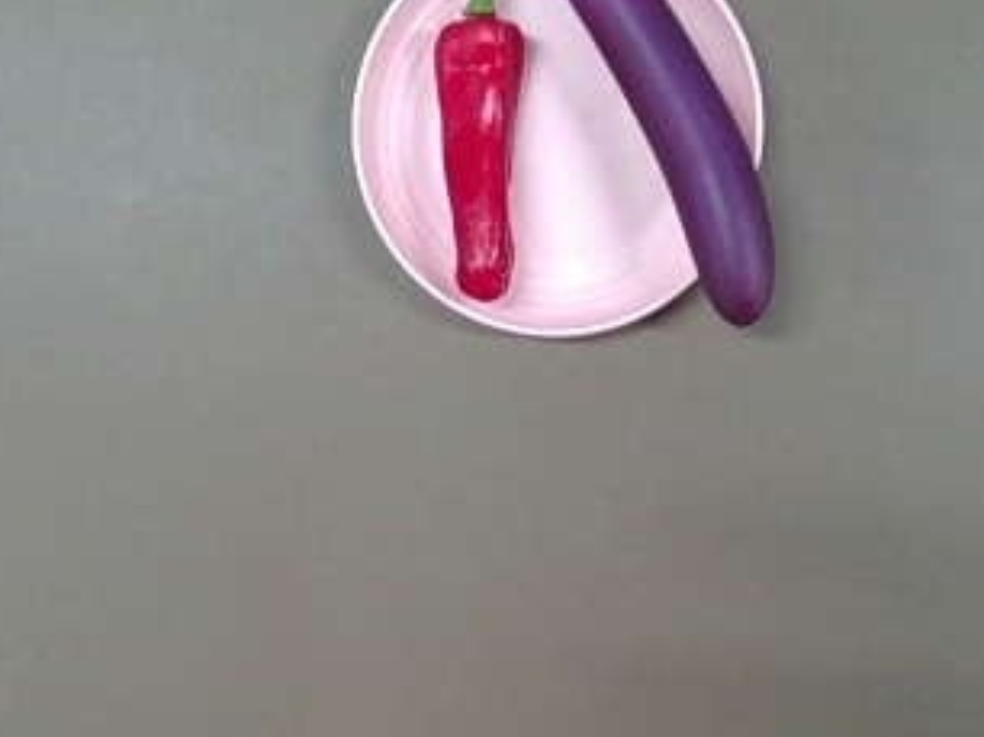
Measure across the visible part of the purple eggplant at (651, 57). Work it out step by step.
Physical span ≈ 3.6 cm
Edges: (616, 75), (688, 39)
Span in the image = √((688 − 616)² + (75 − 39)²) = 80 px
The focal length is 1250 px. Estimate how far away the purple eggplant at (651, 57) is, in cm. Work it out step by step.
Distance = focal length × physical span ÷ span in the image = 1250 × 3.6 ÷ 80 = 56.2 cm
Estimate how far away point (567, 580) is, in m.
0.66
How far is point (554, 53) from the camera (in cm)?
61.5
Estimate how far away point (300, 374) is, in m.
0.65
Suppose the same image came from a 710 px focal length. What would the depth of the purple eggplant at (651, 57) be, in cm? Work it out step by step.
Distance = focal length × physical span ÷ span in the image = 710 × 3.6 ÷ 80 = 31.9 cm
